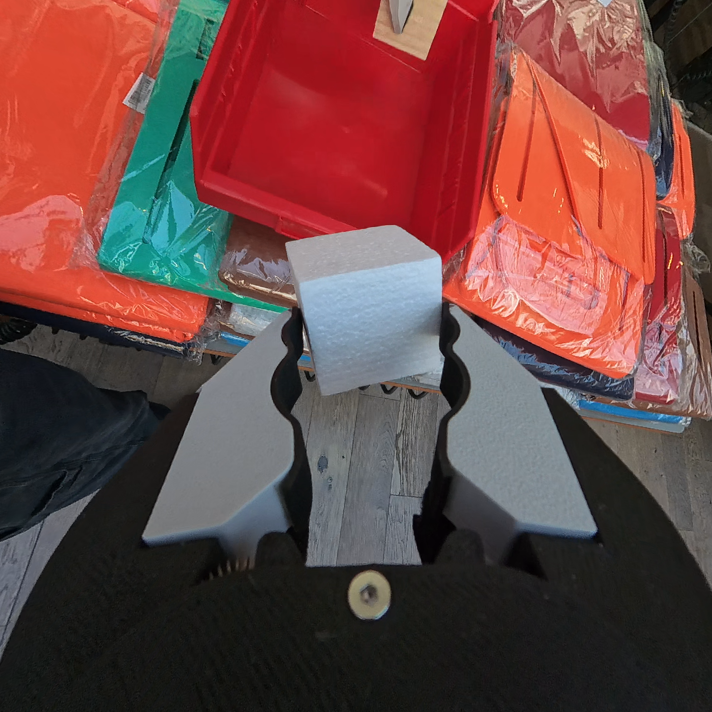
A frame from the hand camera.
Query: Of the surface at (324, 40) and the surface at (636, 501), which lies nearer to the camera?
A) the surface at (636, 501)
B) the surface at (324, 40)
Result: A) the surface at (636, 501)
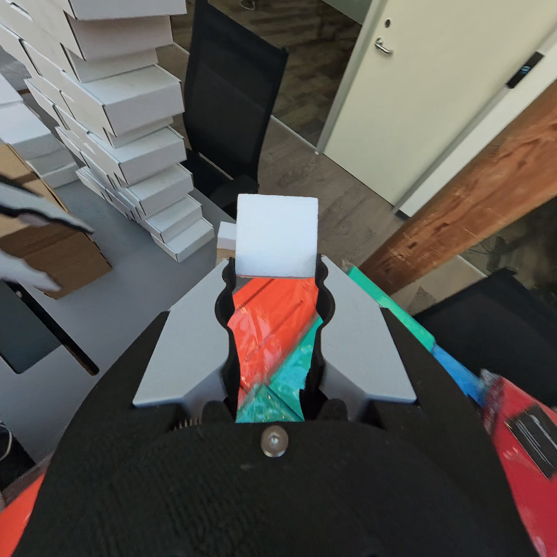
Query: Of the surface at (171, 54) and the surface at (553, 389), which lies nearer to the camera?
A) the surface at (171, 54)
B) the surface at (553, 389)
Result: B) the surface at (553, 389)
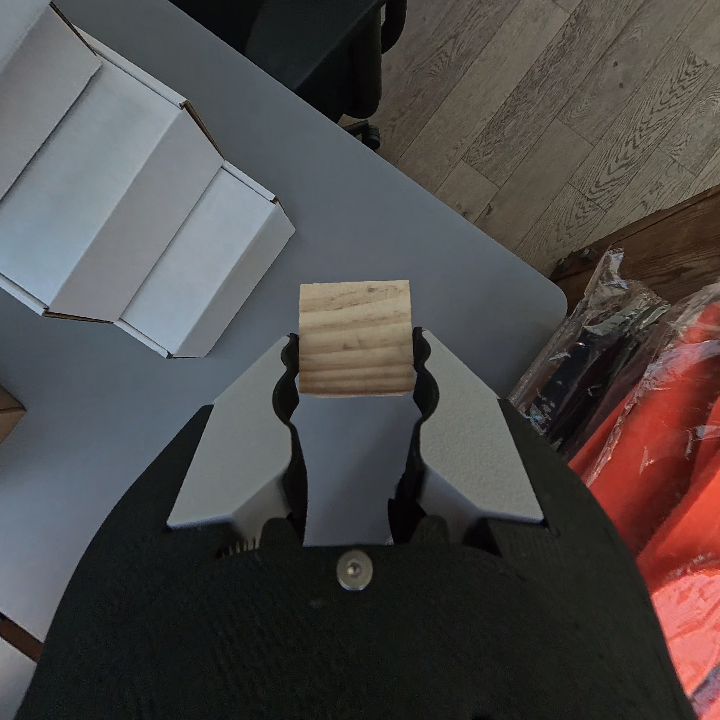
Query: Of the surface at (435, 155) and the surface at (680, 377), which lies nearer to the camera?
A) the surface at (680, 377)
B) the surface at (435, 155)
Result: A) the surface at (680, 377)
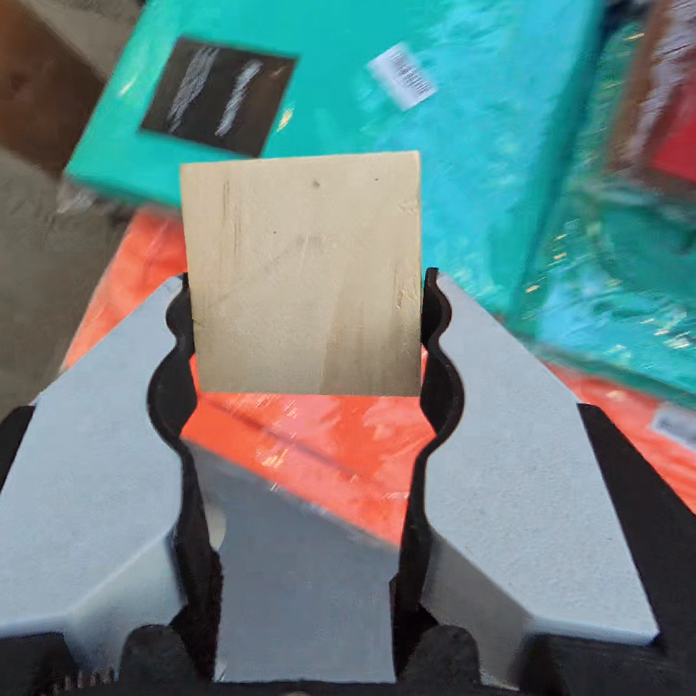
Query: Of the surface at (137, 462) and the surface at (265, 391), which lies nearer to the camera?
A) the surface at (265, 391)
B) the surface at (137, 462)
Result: B) the surface at (137, 462)
